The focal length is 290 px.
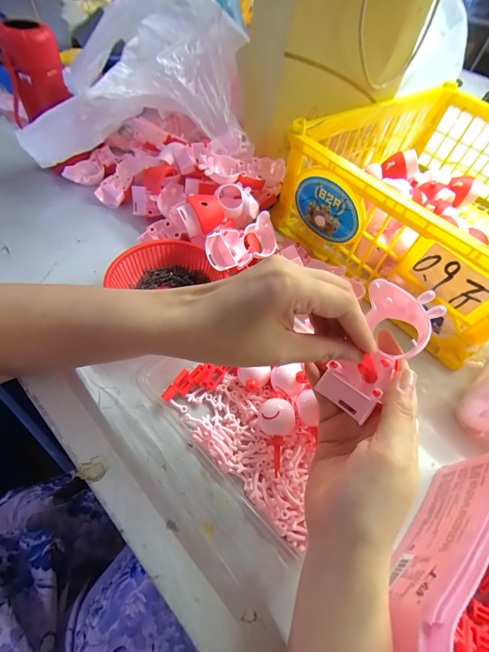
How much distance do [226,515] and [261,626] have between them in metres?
0.076

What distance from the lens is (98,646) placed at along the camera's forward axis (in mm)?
275

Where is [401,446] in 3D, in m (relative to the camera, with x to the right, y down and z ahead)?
(0.090, 0.069, 0.167)

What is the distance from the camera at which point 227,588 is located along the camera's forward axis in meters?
0.230

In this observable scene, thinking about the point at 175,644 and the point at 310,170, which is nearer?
the point at 175,644

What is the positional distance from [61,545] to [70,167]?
56.8 cm

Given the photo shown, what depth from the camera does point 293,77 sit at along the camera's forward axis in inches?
16.42

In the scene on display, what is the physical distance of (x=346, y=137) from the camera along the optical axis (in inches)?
17.97

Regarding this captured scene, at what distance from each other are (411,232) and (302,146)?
183 mm

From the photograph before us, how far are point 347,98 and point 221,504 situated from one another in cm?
62.0

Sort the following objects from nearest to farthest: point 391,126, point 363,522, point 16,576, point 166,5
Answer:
point 363,522 → point 16,576 → point 166,5 → point 391,126

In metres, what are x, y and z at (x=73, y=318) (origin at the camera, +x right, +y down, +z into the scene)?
(-0.130, -0.006, 0.223)

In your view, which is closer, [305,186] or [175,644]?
[175,644]

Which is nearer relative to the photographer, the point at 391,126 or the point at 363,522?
the point at 363,522

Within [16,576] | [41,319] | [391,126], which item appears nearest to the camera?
[41,319]

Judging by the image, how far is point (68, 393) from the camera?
0.300 metres

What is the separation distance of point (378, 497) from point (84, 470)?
0.795 feet

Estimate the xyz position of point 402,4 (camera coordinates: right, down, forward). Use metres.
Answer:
(0.194, -0.394, 0.359)

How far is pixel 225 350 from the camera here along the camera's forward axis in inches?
7.44

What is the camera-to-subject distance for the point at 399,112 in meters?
0.500

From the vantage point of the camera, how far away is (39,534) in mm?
387

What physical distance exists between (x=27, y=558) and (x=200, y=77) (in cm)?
64.6

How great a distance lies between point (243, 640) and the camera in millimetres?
215
